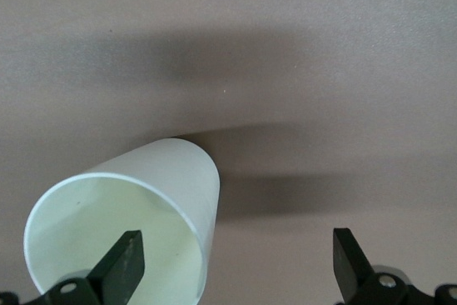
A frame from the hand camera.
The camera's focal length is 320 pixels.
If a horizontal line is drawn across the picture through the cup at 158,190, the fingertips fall below it.
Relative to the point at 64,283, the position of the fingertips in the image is higher.
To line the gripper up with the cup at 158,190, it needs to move 3 centimeters left.
